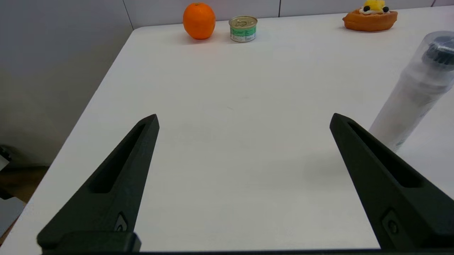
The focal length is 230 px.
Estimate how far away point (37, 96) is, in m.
0.785
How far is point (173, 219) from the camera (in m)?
0.247
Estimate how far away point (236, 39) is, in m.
0.525
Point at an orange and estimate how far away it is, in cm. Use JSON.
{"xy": [199, 18], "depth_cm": 49.9}
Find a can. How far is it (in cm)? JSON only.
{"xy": [243, 23], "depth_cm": 51.7}
